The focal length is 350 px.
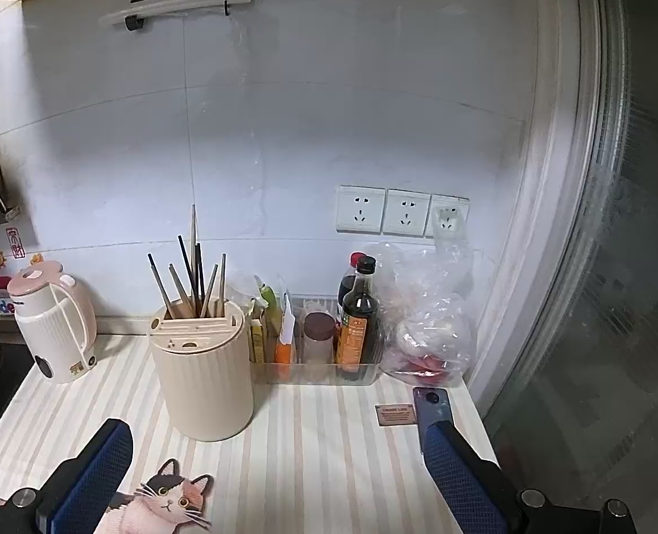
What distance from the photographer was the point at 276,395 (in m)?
0.624

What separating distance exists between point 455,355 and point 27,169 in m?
0.935

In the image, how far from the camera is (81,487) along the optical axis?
6.0 centimetres

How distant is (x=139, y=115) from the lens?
52.4 centimetres

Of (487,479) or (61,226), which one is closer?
(487,479)

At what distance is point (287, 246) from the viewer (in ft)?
2.254

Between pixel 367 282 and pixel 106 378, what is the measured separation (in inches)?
22.15

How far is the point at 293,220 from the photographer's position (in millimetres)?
663

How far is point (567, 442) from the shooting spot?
49.1 centimetres

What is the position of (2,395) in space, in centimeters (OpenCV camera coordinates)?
(-71.4, 25.6, 48.2)

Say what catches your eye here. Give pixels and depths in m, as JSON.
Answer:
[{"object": "phone", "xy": [432, 405], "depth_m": 0.622}, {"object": "plastic bag", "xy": [431, 323], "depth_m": 0.620}]

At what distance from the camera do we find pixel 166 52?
0.477m

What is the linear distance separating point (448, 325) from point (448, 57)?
0.496 metres

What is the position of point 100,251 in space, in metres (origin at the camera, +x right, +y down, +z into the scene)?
(-0.479, -0.048, 0.637)

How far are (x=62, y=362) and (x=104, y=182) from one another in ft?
1.258

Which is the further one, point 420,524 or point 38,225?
point 38,225

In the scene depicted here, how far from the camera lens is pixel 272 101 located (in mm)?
551

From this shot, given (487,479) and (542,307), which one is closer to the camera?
(487,479)
